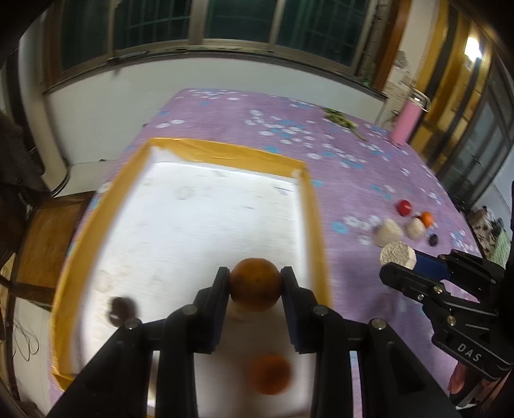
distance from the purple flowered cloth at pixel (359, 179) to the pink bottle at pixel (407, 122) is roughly 43.0 centimetres
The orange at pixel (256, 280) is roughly 3.1 centimetres across.
